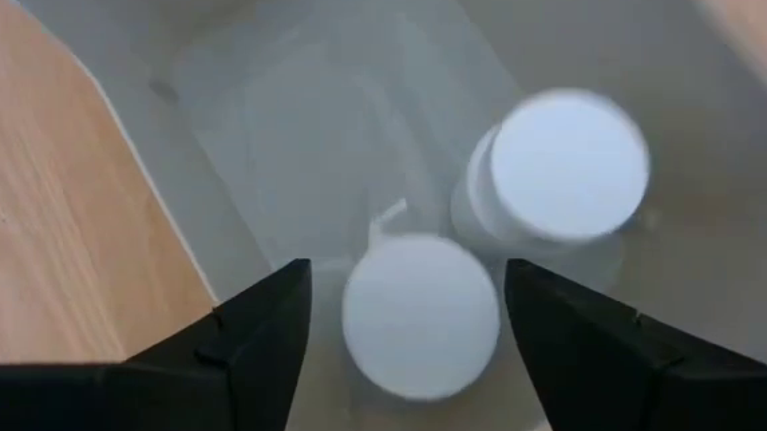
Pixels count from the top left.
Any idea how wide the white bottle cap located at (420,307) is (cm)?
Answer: 3.4 centimeters
